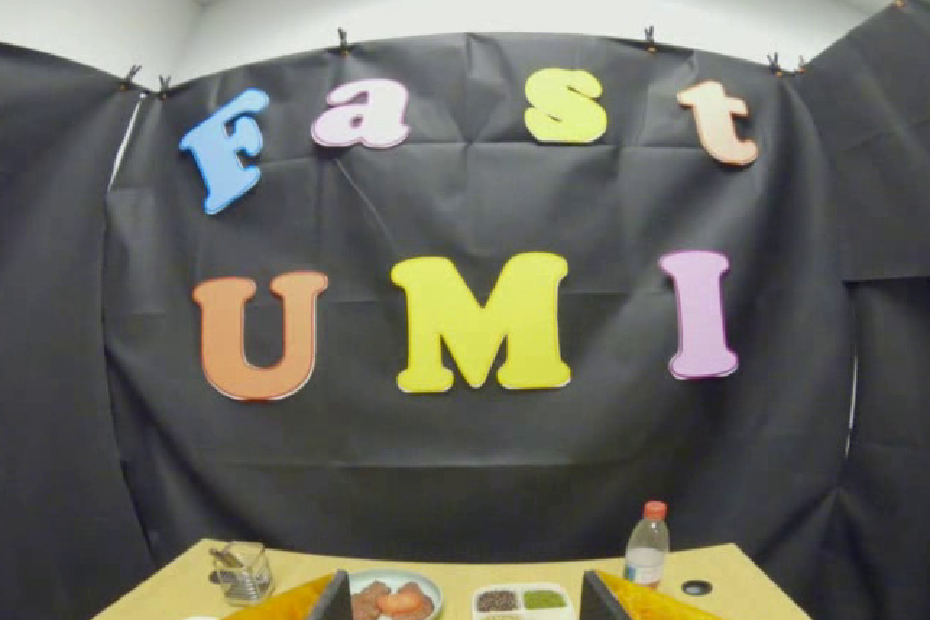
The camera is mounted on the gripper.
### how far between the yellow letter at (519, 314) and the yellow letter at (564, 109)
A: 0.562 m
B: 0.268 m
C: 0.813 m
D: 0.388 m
A

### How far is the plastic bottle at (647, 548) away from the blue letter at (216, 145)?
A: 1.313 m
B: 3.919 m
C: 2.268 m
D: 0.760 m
A

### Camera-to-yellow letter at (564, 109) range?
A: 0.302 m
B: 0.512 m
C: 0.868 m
C

